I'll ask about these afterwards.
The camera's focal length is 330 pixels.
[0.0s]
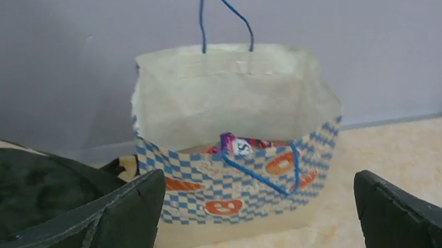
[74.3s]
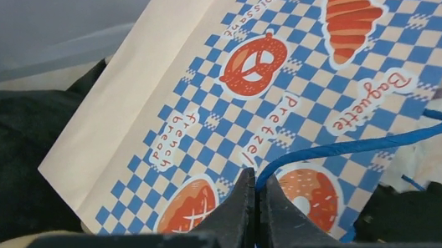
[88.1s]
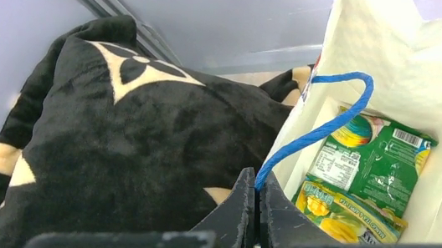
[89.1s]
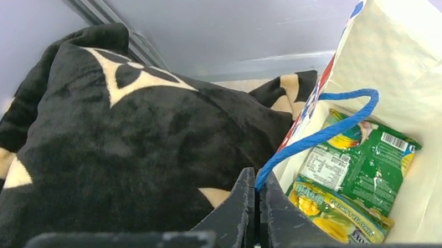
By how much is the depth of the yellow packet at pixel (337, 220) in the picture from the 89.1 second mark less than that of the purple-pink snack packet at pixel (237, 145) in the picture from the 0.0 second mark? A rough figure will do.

13 cm

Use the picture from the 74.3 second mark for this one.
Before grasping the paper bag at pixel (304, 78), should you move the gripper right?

Yes

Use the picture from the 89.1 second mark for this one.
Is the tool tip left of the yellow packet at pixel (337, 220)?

Yes

